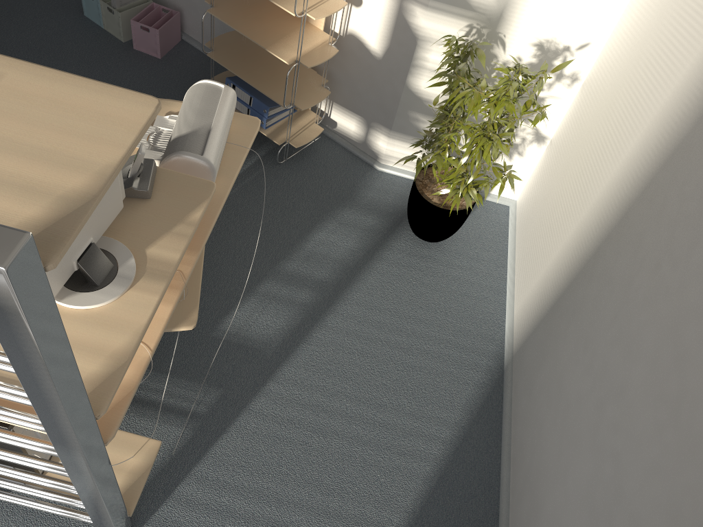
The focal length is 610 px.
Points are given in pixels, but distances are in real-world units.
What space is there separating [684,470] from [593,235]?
1.05 m

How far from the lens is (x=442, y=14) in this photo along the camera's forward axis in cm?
274

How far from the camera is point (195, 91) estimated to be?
223 cm

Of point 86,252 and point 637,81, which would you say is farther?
point 637,81

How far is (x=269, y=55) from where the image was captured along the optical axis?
3298 mm

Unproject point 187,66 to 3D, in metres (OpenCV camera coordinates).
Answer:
(-1.01, -1.21, 3.72)

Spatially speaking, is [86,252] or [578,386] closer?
[86,252]

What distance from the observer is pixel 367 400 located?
256 centimetres

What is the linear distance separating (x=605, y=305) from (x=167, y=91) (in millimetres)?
2702

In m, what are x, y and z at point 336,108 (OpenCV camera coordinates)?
(-0.09, -0.87, 3.43)

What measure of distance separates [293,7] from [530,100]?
1119mm

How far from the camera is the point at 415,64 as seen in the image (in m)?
2.95

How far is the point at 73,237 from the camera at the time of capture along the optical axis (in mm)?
1019

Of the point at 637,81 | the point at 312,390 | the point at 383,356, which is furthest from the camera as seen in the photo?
the point at 383,356

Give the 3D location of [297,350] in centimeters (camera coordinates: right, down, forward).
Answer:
(-23, 38, 265)

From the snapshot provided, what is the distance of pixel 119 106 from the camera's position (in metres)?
1.23

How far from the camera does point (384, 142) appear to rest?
132 inches

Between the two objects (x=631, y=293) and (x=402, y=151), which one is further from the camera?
(x=402, y=151)

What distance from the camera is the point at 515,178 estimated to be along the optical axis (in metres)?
2.70

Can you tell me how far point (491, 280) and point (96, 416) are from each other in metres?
2.15

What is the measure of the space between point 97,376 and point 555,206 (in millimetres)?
2086

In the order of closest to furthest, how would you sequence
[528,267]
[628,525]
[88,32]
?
[628,525], [528,267], [88,32]

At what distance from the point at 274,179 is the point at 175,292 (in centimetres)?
151
